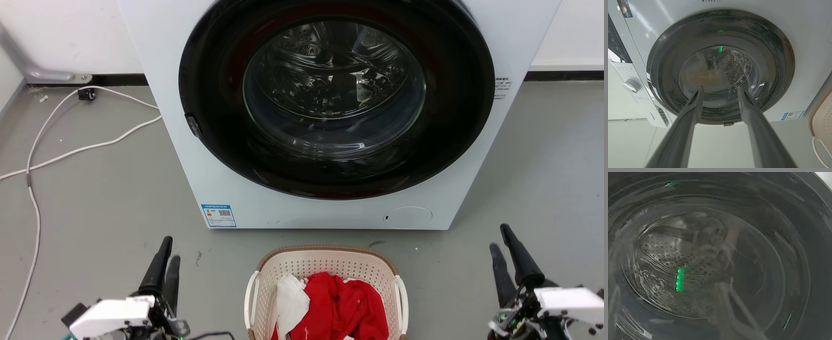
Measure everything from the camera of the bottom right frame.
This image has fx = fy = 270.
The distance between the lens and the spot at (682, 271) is 489 millimeters.
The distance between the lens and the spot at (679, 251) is 470 millimeters.
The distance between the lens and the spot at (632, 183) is 347 millimeters.
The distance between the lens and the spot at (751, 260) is 457 millimeters.
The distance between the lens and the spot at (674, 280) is 497 millimeters.
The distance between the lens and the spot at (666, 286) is 503 millimeters.
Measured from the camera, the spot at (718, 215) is 423 millimeters away.
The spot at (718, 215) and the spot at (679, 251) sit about 99 millimeters from each other.
